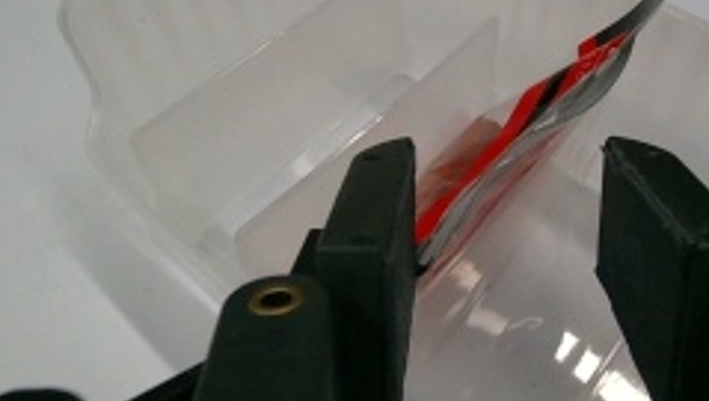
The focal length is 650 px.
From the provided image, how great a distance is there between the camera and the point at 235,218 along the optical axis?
0.273 m

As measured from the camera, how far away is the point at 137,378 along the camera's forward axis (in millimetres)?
241

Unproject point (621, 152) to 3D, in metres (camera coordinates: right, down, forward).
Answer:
(0.039, -0.007, 0.090)

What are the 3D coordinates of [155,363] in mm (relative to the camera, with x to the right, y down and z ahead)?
(-68, 56, 243)

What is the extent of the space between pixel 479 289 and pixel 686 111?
0.099m

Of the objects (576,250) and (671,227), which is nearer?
(671,227)

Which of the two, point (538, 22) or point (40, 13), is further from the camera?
point (40, 13)

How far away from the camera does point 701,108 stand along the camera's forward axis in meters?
0.198

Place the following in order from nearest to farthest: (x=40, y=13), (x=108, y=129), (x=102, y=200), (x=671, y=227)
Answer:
(x=671, y=227), (x=108, y=129), (x=102, y=200), (x=40, y=13)

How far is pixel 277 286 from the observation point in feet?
0.238

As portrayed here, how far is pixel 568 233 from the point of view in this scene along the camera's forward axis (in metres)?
0.251

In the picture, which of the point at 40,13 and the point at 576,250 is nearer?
the point at 576,250

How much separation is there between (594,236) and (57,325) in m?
0.203

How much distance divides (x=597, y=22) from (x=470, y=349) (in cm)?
12.5

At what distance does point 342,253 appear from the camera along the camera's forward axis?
7.4cm

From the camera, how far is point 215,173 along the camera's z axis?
0.846ft

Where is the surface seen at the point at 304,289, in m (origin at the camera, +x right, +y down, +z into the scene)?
(-0.005, 0.009, 0.071)

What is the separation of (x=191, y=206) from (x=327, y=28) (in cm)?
8.7

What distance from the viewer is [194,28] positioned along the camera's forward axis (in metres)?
0.253

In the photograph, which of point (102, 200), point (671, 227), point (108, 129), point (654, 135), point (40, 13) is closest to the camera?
point (671, 227)

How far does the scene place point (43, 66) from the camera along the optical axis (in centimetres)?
33.3

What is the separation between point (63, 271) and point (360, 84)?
14.0cm

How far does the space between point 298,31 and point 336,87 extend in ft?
0.138
